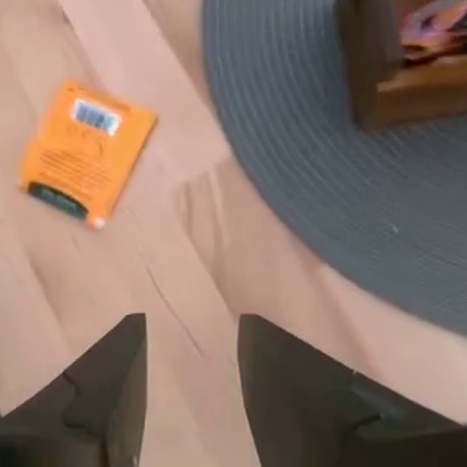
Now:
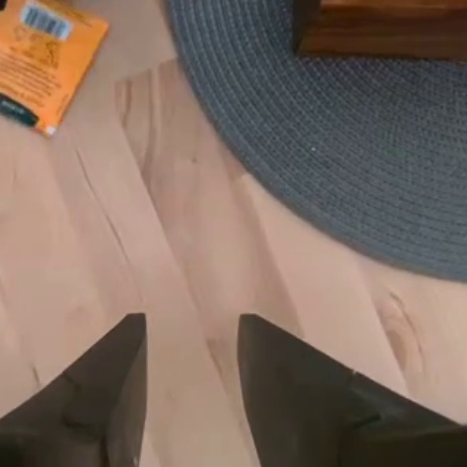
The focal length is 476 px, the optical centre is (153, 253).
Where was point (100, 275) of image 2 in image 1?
[187, 392]
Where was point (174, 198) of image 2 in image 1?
[252, 302]
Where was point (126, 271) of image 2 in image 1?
[213, 384]
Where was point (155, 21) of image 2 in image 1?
[205, 120]
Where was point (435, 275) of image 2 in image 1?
out of view
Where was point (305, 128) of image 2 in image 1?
[383, 207]
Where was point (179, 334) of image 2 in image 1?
hidden
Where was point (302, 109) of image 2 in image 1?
[377, 186]
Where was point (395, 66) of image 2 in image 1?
out of view
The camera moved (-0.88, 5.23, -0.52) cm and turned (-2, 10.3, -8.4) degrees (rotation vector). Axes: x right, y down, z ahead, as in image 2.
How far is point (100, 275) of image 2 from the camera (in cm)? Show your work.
Same point in image 1: (187, 392)
Lens distortion: small
With the camera's turn undone = (187, 392) rotated by (2, -10.3, 8.4) degrees = (82, 372)
Disparity in y = 372 − 275 = 97 px
Pixels from centre = 372 − 253 = 119 px
Depth = (focal length × move down − pixels from centre × move ahead) ÷ disparity = (476 × 5.23 − 119 × (-0.52)) ÷ 97 = (2489.48 − (-61.88)) ÷ 97 = 2551.36 ÷ 97 = 26.3 cm
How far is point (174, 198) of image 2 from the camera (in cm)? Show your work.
Same point in image 1: (252, 302)
Lens distortion: small
With the camera's turn undone = (252, 302) rotated by (2, -10.3, 8.4) degrees = (158, 292)
Disparity in y = 292 − 198 = 94 px
Pixels from centre = 292 − 253 = 39 px
Depth = (focal length × move down − pixels from centre × move ahead) ÷ disparity = (476 × 5.23 − 39 × (-0.52)) ÷ 94 = (2489.48 − (-20.28)) ÷ 94 = 2509.76 ÷ 94 = 26.7 cm
